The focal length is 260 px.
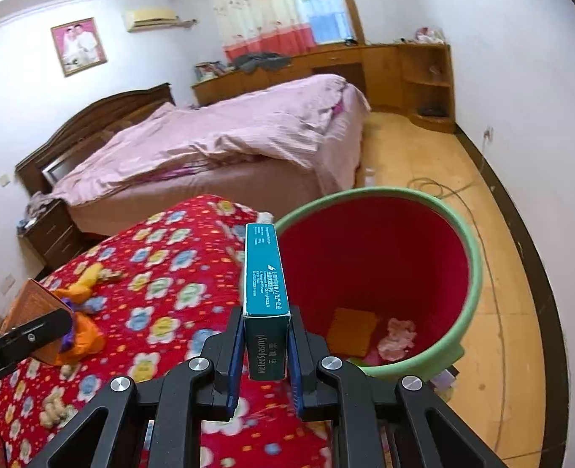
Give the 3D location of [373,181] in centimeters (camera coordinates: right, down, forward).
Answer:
(51.2, -31.4, 147.9)

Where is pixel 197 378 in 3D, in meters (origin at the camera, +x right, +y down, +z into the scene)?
(-0.026, 0.043, 0.066)

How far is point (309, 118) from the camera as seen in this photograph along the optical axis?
958mm

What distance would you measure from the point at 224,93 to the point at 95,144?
6.073ft

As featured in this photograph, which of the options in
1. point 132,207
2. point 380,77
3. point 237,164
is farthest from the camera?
point 380,77

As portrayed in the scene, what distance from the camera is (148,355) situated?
0.723ft

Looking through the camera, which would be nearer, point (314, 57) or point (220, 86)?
point (314, 57)

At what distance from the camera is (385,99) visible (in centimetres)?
244.4

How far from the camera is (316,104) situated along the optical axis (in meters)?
1.13

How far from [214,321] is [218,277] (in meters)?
0.06

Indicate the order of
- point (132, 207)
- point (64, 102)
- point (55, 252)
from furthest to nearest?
point (64, 102) → point (55, 252) → point (132, 207)

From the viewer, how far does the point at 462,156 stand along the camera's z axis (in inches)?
59.89

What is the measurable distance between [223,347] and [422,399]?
0.220 ft

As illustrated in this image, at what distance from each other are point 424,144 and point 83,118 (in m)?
2.98

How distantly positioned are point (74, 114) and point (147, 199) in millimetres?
1755

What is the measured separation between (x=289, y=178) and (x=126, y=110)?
2441mm

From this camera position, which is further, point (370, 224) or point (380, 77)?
point (380, 77)

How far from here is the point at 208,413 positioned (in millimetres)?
60

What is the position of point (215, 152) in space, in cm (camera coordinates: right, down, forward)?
(-24.7, -28.7, 86.1)

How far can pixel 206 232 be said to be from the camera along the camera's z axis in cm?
37.7

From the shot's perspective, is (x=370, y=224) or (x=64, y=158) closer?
(x=370, y=224)

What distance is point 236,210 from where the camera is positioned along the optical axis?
0.54m

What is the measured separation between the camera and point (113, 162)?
1509 mm
